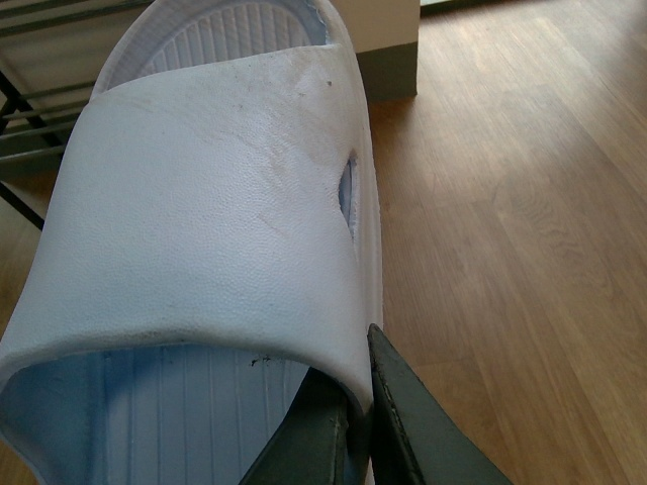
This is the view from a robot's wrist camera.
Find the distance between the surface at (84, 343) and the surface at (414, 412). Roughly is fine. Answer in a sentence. It's about 56 mm.
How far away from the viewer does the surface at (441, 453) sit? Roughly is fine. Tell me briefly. Around 60 mm.
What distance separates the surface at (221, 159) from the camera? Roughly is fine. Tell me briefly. 80 mm from the camera.
